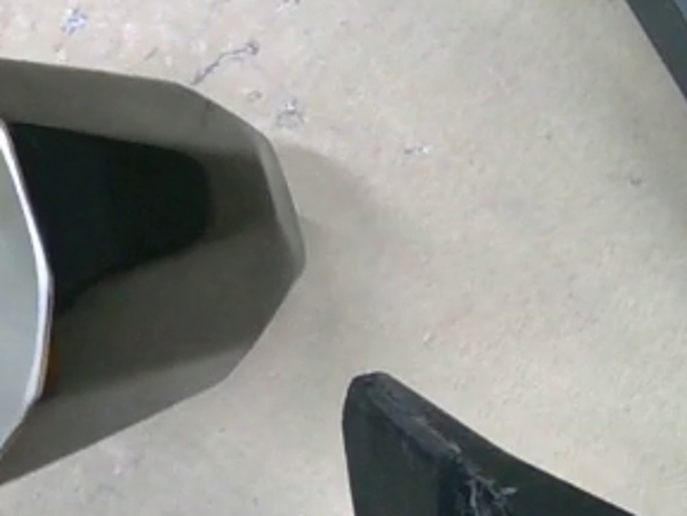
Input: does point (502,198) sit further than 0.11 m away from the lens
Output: yes
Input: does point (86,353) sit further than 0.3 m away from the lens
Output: no
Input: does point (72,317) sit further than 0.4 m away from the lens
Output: no
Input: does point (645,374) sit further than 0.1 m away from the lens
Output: yes
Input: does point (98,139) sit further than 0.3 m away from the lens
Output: no
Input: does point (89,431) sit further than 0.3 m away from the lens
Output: no
